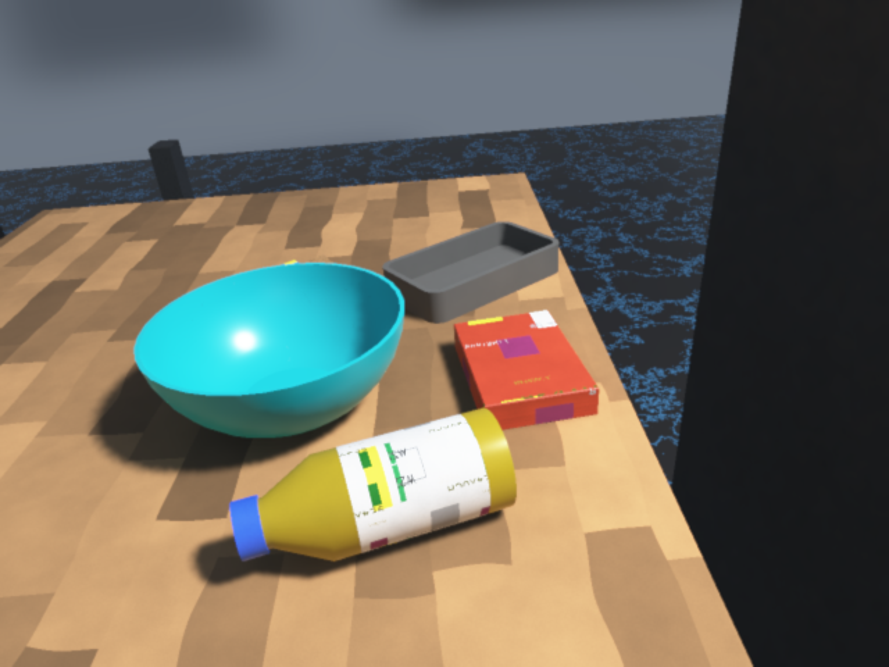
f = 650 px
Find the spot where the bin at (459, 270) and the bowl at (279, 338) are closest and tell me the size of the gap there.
roughly 6.0 cm
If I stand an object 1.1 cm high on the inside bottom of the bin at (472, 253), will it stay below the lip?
yes
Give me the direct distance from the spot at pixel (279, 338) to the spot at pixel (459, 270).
roughly 19.5 cm
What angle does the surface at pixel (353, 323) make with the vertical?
roughly 35 deg
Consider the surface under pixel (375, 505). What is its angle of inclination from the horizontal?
roughly 60 deg
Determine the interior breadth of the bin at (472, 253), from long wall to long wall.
roughly 7.5 cm
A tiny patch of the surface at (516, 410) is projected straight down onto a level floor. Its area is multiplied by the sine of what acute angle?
roughly 0 deg
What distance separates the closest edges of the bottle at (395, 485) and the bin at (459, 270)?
roughly 17.9 cm
